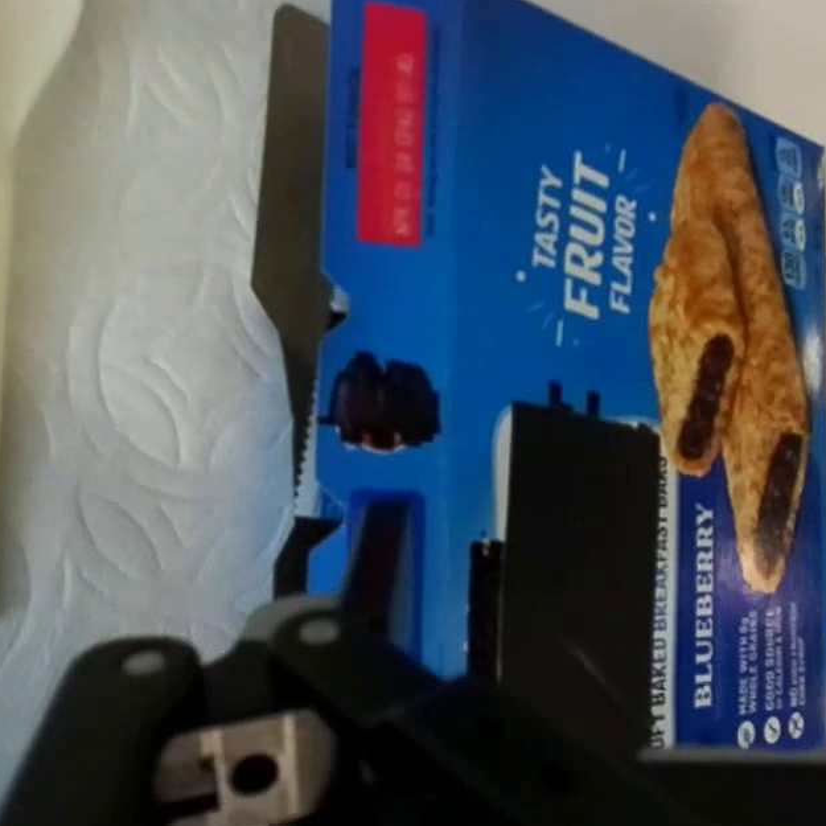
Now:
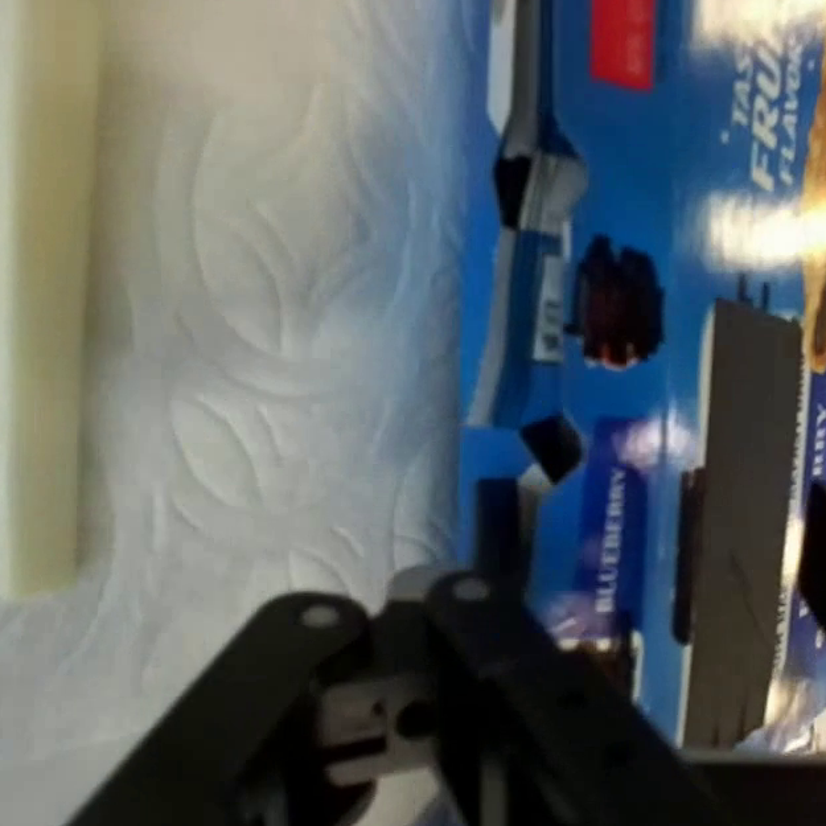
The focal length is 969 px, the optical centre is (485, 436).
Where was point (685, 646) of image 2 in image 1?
hidden
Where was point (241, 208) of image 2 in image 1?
[138, 359]
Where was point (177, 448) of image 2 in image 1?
[84, 531]
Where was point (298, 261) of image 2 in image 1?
[192, 396]
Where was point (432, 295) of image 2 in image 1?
hidden
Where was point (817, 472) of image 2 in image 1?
[708, 568]
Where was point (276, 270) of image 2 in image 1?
[172, 403]
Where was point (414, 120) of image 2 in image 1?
hidden
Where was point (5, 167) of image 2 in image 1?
out of view
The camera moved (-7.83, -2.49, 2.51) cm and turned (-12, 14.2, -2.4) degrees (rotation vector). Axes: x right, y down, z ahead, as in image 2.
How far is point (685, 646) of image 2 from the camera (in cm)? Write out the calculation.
In image 1: hidden, so can't triangulate
Depth ≈ 16.3 cm
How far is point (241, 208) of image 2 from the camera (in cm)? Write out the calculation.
In image 1: (138, 359)
Lens distortion: small
With the camera's turn undone = (138, 359) rotated by (12, -14.2, 2.4) degrees = (-182, 98)
Shift in x = -182 - 241 = -423 px
Pixels from centre = -182 - 485 = -667 px
Depth = (focal length × move right - pixels from centre × move ahead) / shift = (969 × (-7.83) - (-667) × 2.51) / (-423) = (-7587.27 - (-1674.17)) / (-423) = -5913.1 / (-423) = 14.0 cm
